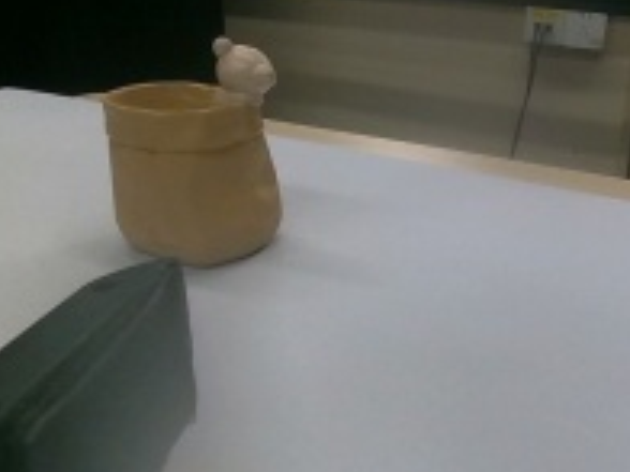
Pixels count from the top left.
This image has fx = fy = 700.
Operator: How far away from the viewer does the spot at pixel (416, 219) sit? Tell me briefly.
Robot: The camera is 40.6 centimetres from the spot at pixel (416, 219).
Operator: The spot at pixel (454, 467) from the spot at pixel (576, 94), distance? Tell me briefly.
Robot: Around 139.1 centimetres, point to point.
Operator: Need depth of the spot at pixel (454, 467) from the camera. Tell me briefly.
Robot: Maybe 22.2 centimetres.
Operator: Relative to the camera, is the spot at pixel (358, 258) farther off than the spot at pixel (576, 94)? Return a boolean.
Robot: False
